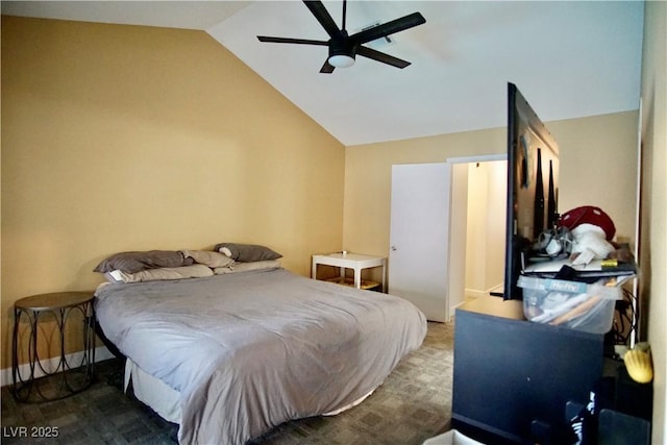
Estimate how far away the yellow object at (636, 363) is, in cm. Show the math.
Endpoints: (638, 348), (638, 383)
Physical span ≈ 8.4 cm
Span in pixels = 383 - 348 = 35 px
Focal length ≈ 360 px
Distance from the camera = focal length · physical span / span in pixels = 360 · 8.4 / 35 = 86.4 cm
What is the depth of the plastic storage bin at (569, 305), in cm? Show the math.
Endpoints: (517, 283), (622, 297)
Physical span ≈ 30.8 cm
Span in pixels = √((622 - 517)² + (297 - 283)²) = 106 px
Distance from the camera = focal length · physical span / span in pixels = 360 · 30.8 / 106 = 104.6 cm
